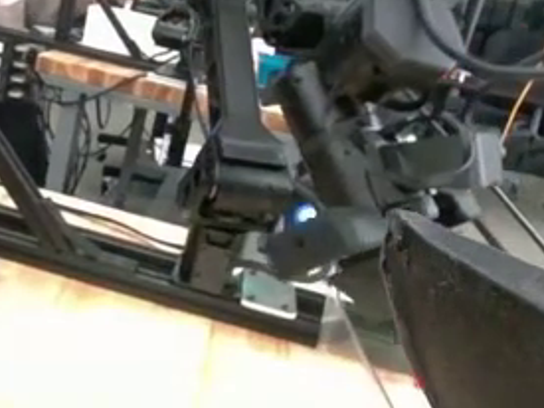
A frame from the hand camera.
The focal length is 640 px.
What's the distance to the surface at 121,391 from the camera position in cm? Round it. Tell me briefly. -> 47 cm or so.
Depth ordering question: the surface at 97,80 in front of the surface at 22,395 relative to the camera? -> No.
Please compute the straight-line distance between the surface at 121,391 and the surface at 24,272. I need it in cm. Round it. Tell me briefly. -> About 17 cm apart.
